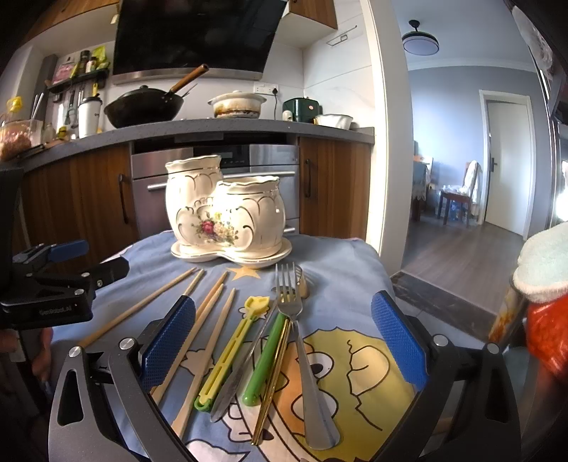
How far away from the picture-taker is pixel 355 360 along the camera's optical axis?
141 millimetres

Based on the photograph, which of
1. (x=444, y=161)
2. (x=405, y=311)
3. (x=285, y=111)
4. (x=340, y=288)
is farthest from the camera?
(x=444, y=161)

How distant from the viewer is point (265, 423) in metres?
0.096

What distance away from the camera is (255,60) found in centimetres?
97.6

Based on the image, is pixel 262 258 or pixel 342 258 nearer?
pixel 262 258

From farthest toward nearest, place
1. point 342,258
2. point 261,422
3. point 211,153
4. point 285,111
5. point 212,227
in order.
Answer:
point 285,111
point 211,153
point 342,258
point 212,227
point 261,422

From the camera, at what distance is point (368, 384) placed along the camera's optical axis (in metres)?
0.117

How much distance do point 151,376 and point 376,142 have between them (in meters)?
1.132

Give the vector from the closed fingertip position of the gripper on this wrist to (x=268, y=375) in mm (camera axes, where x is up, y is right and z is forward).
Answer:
(-64, -12, 4)

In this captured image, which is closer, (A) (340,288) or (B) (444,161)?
(A) (340,288)

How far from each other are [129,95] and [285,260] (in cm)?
81.6

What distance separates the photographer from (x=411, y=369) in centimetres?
6.3

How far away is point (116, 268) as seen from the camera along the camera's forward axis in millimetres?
139

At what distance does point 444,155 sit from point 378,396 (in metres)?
3.650

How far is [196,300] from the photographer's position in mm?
221

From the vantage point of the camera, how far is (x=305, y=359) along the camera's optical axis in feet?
0.488

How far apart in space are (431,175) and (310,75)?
2.670 metres

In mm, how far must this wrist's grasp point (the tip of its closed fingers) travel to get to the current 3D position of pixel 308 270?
158

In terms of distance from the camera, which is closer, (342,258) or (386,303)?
(386,303)

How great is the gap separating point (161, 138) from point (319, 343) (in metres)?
0.688

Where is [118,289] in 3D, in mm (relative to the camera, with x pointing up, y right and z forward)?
(-71, -218, 219)

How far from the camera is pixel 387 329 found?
0.091 metres

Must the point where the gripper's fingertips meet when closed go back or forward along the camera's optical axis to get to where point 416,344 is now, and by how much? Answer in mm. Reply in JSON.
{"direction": "back", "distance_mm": 64}

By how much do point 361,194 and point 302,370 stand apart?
1018 millimetres

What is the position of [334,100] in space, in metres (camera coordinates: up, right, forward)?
(0.802, 0.296, 1.101)

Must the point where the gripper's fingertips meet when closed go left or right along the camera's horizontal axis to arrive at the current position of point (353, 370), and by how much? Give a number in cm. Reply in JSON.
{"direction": "right", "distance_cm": 4.9}

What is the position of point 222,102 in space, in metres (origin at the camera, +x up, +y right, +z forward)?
(0.580, -0.273, 0.809)
